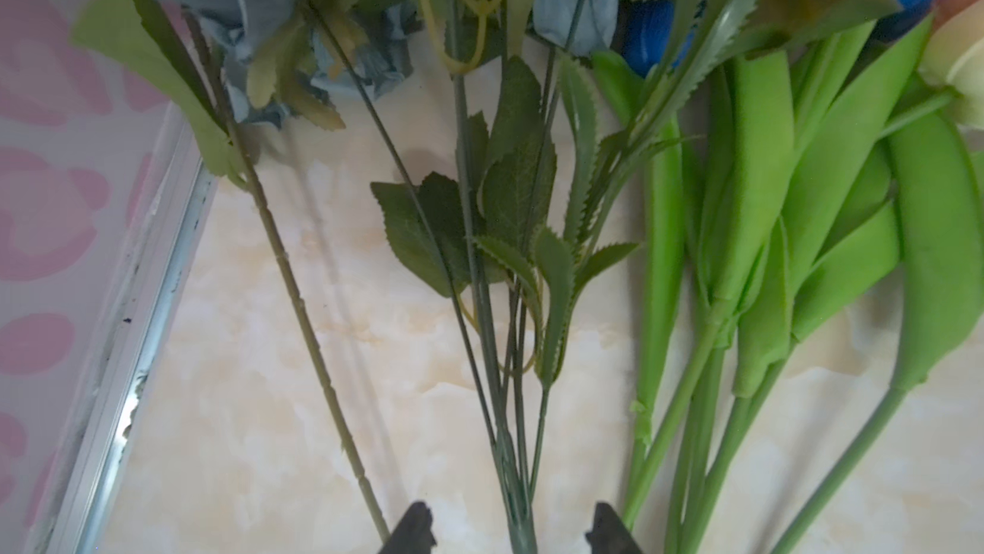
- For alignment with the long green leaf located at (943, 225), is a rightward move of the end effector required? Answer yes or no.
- Yes
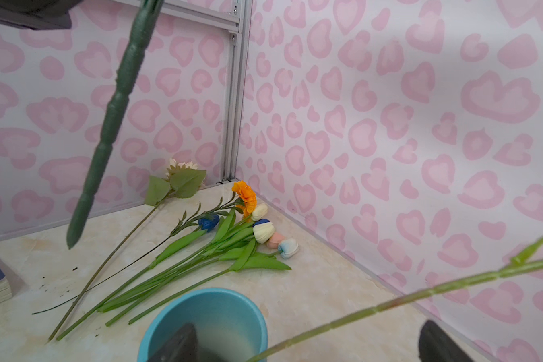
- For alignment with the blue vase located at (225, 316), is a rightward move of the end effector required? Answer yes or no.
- No
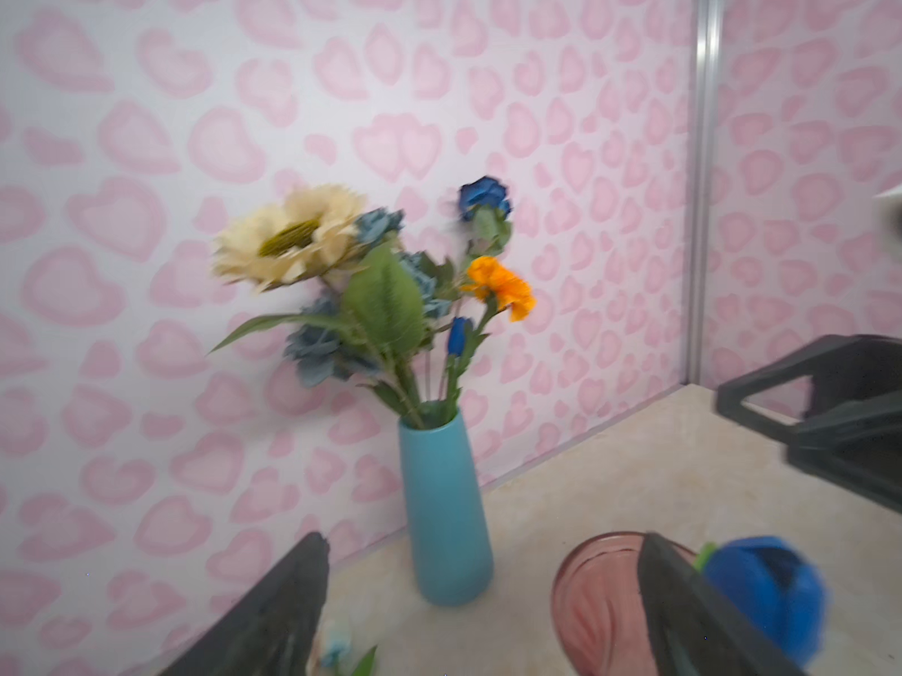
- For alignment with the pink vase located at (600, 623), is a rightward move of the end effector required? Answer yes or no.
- Yes
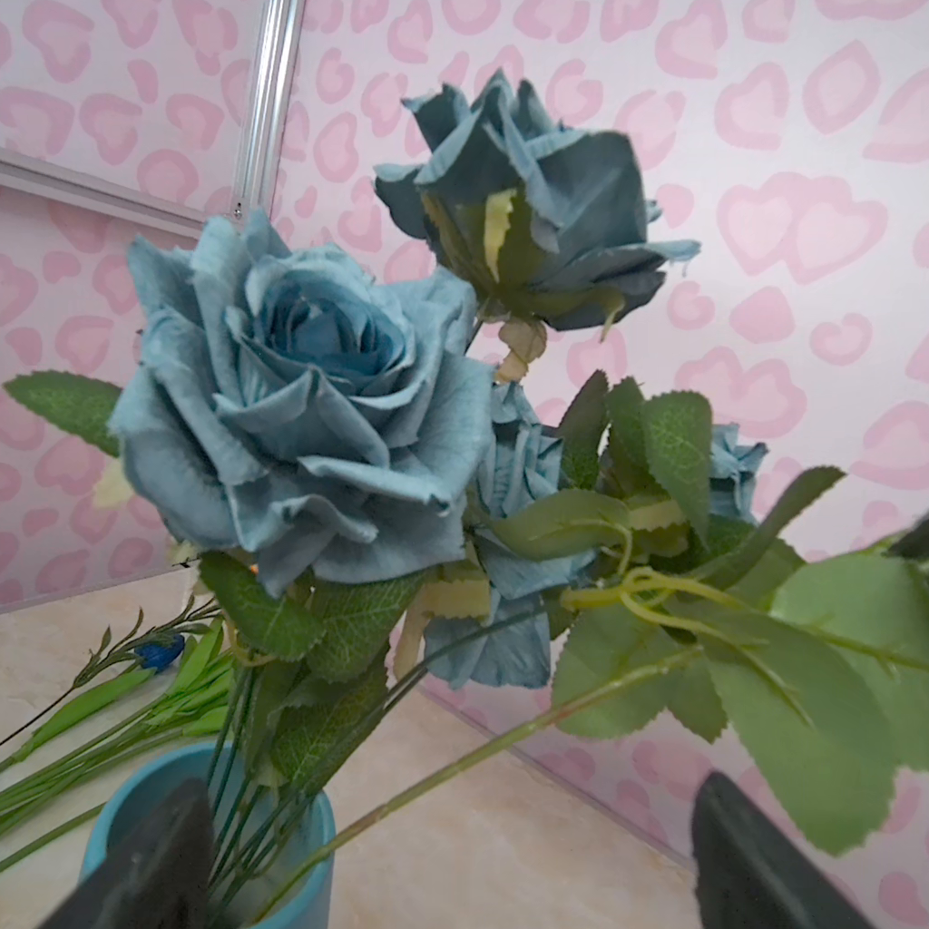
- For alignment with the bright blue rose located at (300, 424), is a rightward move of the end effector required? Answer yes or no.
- No
